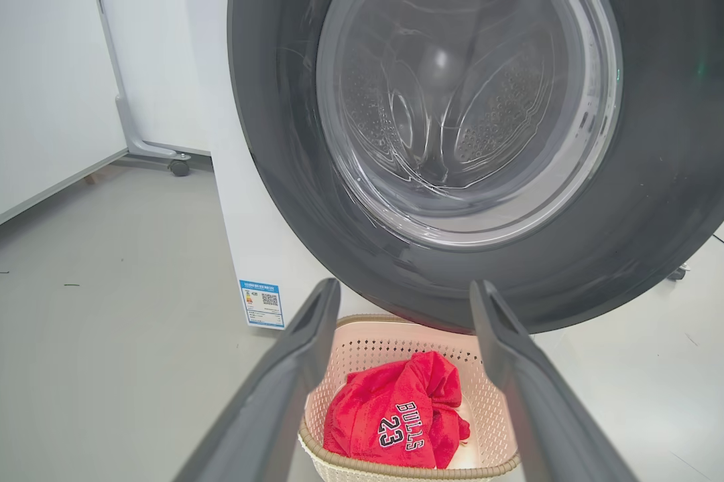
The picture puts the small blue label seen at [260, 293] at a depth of 52.5 cm.
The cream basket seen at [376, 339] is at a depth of 49.4 cm.
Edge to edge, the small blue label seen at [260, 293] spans 6.1 cm.
